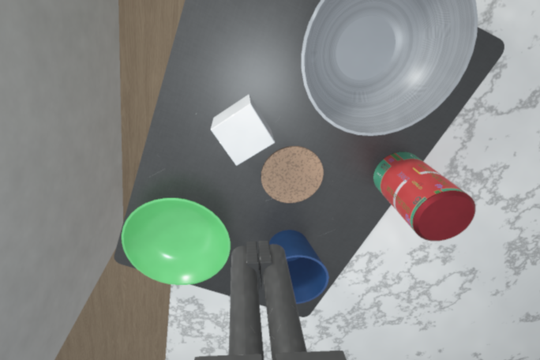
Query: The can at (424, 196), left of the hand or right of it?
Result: right
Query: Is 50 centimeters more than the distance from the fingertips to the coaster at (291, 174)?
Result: yes
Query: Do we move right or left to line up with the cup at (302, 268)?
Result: right
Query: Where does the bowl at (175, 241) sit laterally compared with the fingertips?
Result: left by 11.1 centimeters
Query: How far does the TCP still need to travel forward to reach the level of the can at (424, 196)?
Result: 16.4 centimeters
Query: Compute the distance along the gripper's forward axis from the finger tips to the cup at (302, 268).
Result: 25.7 centimeters
